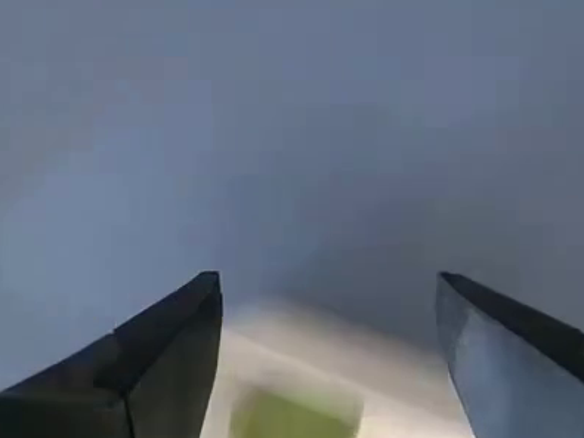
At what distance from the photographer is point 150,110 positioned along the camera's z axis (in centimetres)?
25.6

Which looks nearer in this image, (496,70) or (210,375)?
(210,375)

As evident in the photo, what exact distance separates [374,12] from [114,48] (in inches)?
5.50

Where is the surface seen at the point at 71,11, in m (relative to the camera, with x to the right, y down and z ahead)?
(-0.122, -0.115, 0.260)

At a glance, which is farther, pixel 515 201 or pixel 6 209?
pixel 6 209

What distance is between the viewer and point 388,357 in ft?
0.799

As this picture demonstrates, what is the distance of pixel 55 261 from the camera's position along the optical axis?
0.895 ft

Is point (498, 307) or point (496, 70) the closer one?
point (498, 307)

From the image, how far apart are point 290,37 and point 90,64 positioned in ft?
0.368

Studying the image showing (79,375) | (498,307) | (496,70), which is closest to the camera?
(79,375)

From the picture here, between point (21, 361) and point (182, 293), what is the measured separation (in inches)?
9.64

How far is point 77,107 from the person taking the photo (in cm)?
26.3

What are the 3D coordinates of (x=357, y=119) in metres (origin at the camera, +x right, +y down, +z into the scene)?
(0.032, -0.049, 0.237)

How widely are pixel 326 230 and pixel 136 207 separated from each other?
0.343ft

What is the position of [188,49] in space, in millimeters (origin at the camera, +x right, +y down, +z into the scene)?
(-55, -89, 250)

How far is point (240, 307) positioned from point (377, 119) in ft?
0.394

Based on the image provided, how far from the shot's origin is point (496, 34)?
0.223 metres

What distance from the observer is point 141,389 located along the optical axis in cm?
6.3

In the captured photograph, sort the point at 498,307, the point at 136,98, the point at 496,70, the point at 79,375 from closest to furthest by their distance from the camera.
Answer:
the point at 79,375, the point at 498,307, the point at 496,70, the point at 136,98

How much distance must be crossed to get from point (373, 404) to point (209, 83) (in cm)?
18.3

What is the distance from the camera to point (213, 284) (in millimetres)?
98

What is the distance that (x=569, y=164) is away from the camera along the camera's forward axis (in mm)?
221

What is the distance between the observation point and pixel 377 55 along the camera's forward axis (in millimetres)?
233
